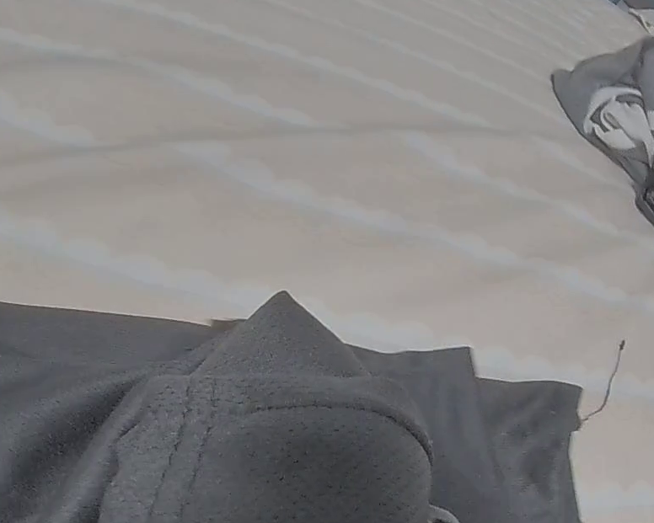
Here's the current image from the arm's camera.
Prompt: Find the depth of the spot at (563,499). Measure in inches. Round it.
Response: 7 inches.

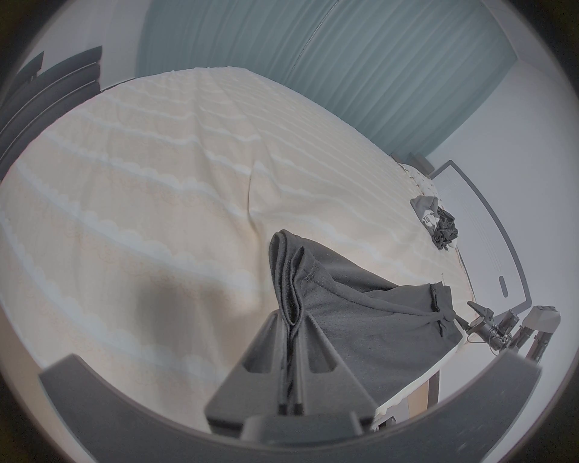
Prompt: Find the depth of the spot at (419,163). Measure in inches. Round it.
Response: 53 inches.

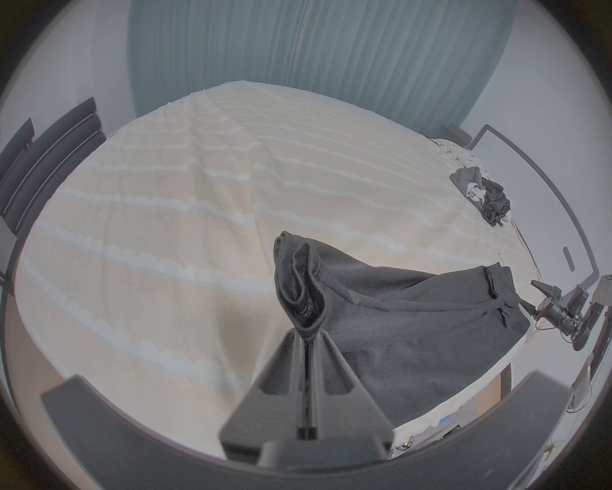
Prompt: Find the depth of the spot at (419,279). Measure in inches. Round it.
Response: 7 inches.

